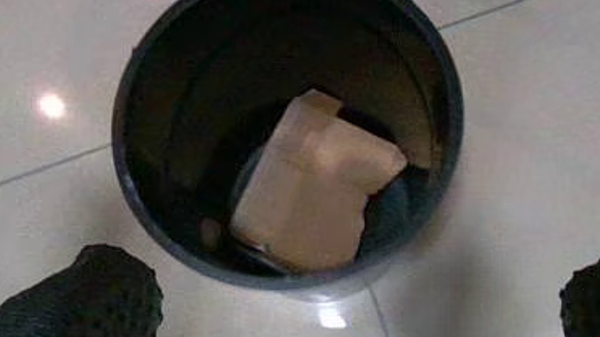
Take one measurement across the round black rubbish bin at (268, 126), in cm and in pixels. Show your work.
Real span ~ 24.1 cm
Edge pixels: (115, 126), (462, 126)
Apparent span = 462 - 115 = 347 px
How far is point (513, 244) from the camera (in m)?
0.653
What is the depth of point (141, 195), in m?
0.451
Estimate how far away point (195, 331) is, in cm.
66.5
